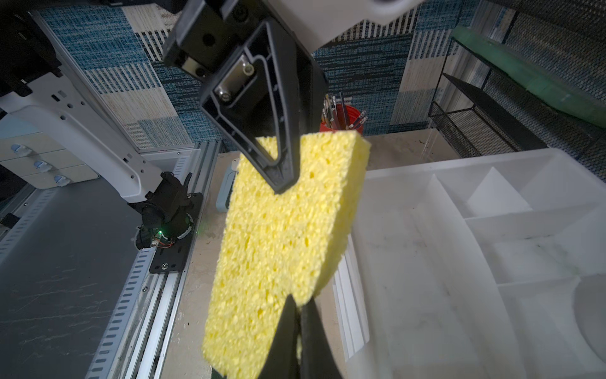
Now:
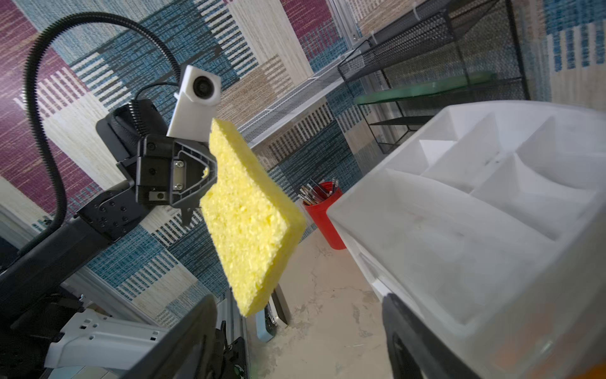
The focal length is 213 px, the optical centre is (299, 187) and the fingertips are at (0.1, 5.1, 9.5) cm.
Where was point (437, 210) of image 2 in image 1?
[445, 254]
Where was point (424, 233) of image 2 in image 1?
[417, 263]
